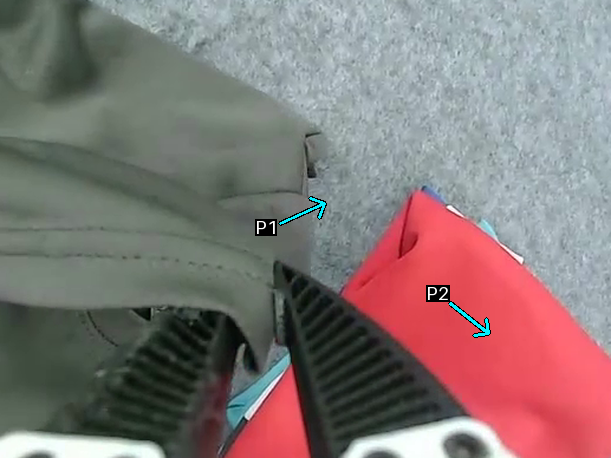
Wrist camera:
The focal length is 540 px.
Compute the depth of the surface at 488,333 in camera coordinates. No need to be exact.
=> 24 centimetres.
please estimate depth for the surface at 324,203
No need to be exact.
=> 28 centimetres.
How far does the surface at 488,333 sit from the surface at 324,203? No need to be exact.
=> 10 centimetres.
